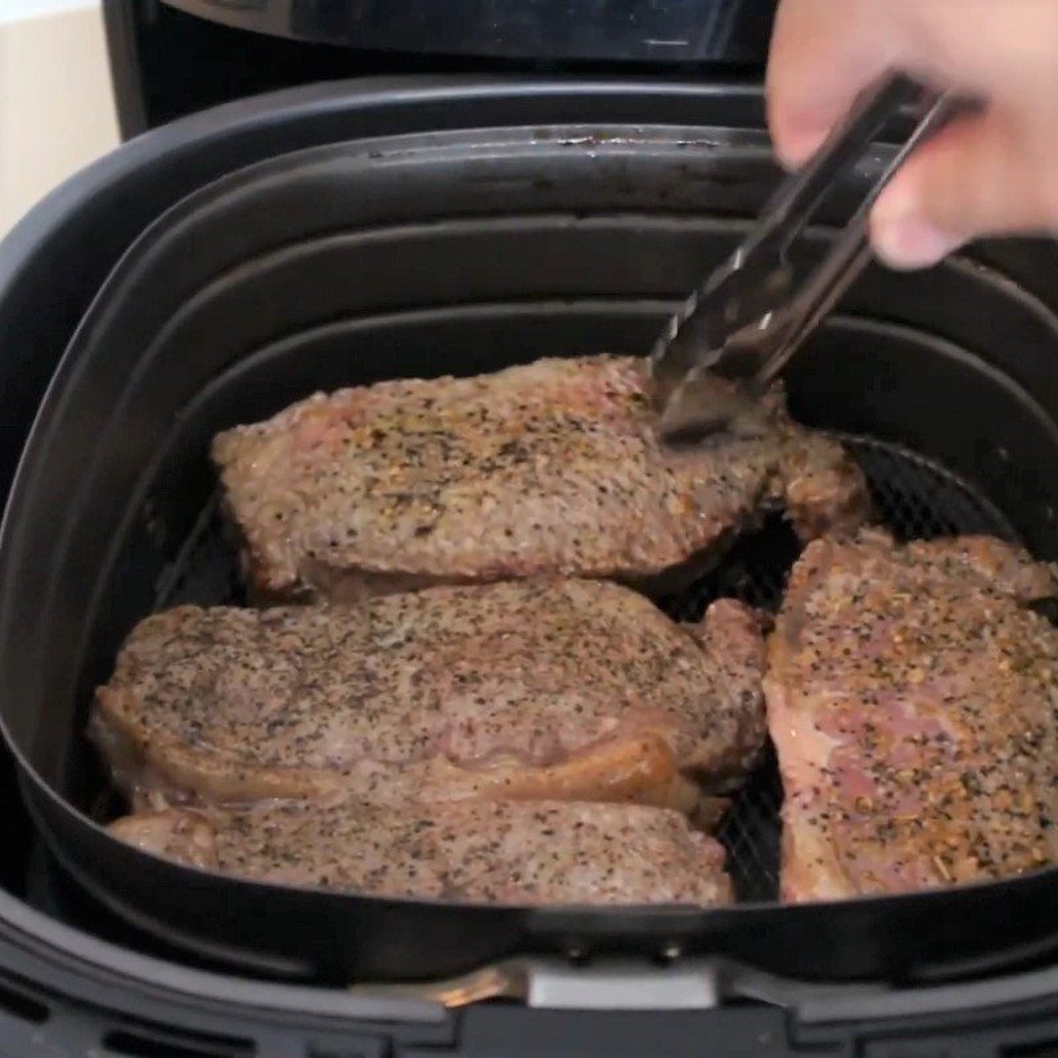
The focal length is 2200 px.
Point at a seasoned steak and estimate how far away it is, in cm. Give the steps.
Position in the image: (441, 696)
Endpoints: (97, 706), (758, 691)
Size in pixels = √((758 − 97)² + (706 − 691)²) = 661 px
True size ≈ 16.1 cm
Distance = focal length × true size / size in pixels = 2200 × 16.1 / 661 = 53.6 cm
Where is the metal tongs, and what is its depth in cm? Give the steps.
Position in the image: (769, 284)
Endpoints: (663, 435), (919, 86)
Size in pixels = √((919 − 663)² + (435 − 86)²) = 433 px
True size ≈ 10.8 cm
Distance = focal length × true size / size in pixels = 2200 × 10.8 / 433 = 54.9 cm
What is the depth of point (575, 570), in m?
0.57
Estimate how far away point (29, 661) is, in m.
0.50
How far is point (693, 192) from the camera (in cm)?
58.4
